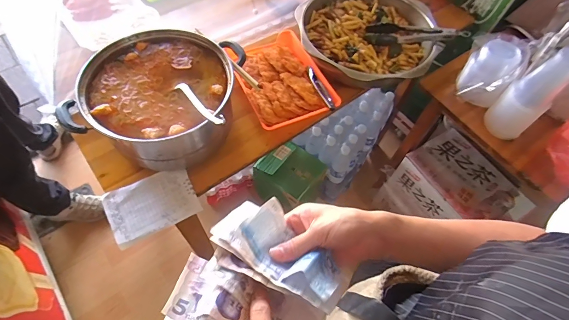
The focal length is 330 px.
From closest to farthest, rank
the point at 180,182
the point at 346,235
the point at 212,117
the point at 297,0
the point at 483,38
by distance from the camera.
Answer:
the point at 346,235 < the point at 212,117 < the point at 180,182 < the point at 483,38 < the point at 297,0

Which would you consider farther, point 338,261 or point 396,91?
point 396,91

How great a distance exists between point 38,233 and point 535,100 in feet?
5.745

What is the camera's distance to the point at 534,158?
0.789 meters

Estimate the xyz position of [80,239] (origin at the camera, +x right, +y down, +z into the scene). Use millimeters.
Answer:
(-844, 330, 1366)

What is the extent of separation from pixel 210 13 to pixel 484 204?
1.056m

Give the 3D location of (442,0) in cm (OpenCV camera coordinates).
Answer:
(52.9, -53.1, 110.2)

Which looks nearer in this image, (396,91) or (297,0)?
(297,0)

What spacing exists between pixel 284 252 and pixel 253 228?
4.0cm

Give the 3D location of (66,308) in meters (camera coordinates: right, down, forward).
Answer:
(-0.771, 0.525, 1.167)

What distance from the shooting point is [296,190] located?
1.191m

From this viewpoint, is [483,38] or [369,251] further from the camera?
[483,38]

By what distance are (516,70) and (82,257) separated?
1581mm

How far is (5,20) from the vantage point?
3.119 ft

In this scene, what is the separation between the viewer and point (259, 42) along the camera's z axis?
36.90 inches

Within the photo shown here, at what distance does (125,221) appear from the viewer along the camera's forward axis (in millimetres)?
663

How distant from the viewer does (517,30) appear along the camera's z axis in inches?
40.97

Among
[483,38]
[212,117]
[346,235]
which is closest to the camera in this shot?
[346,235]

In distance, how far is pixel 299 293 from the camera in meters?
0.310

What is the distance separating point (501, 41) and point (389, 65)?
271 millimetres

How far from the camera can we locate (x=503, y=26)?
41.56 inches

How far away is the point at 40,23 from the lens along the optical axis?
2.985 feet

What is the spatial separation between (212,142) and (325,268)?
0.458 meters
